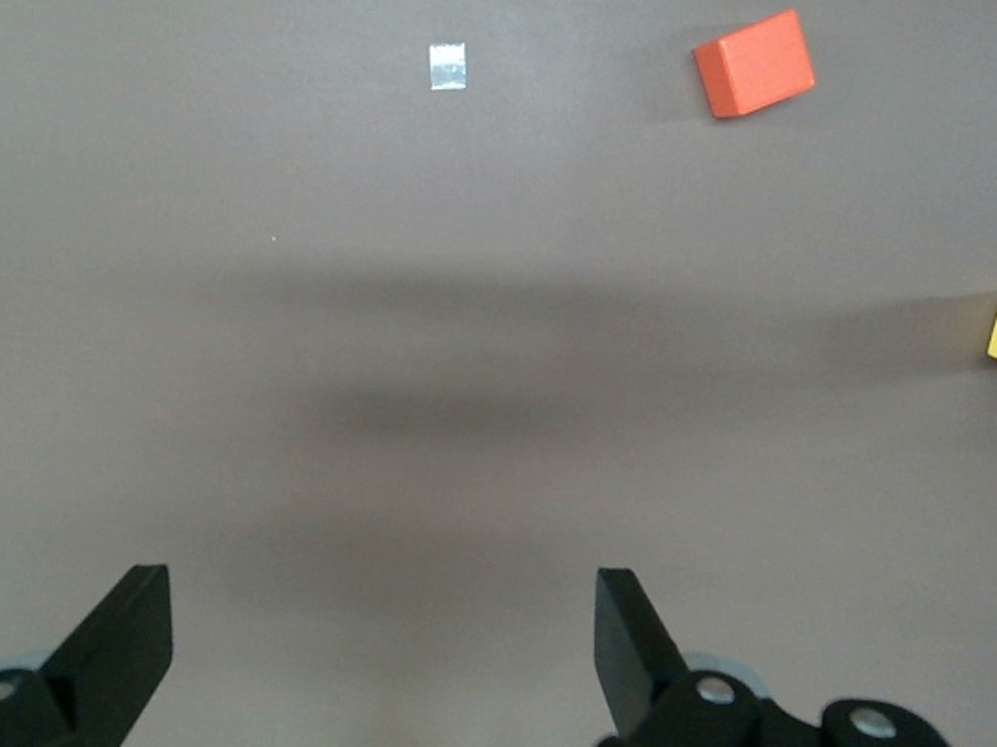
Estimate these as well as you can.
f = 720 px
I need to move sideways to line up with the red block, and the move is 21 cm right.
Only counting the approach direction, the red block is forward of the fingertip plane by 30 cm.
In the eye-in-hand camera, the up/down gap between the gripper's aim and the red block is 19 cm up.
